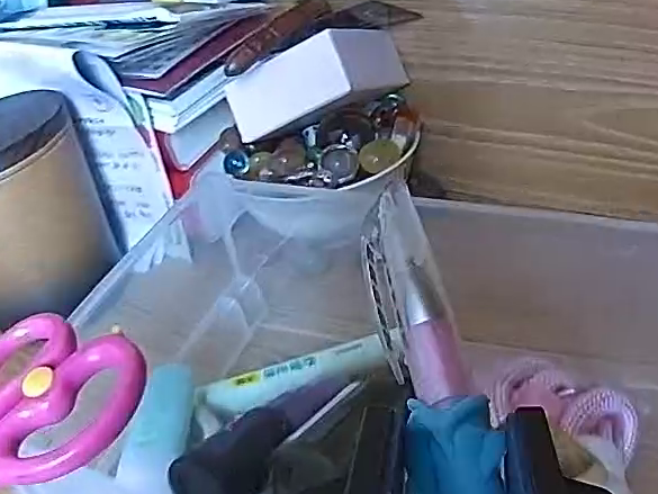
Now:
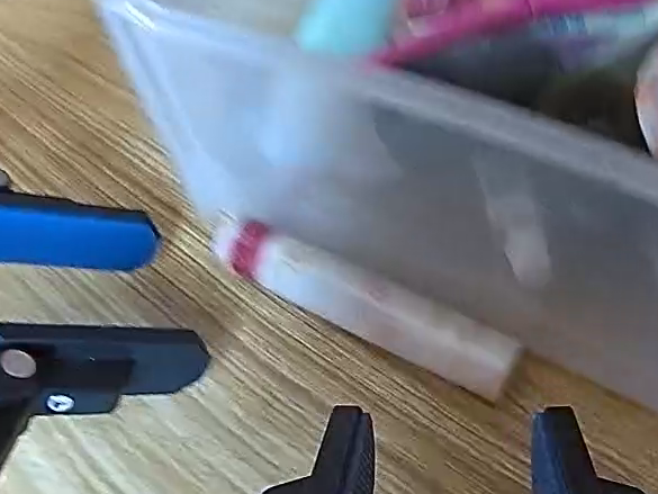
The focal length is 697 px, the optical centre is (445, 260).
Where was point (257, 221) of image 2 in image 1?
out of view
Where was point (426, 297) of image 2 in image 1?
out of view
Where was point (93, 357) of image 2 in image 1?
moved
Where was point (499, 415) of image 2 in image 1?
out of view
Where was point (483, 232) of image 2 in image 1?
out of view
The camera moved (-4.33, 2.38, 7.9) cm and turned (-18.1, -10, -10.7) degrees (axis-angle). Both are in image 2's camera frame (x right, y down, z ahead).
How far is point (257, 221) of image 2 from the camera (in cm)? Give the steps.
Same point in image 1: out of view, so can't triangulate
Depth ≈ 18.0 cm
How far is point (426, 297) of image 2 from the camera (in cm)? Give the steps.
Same point in image 1: out of view, so can't triangulate
Depth ≈ 16.6 cm
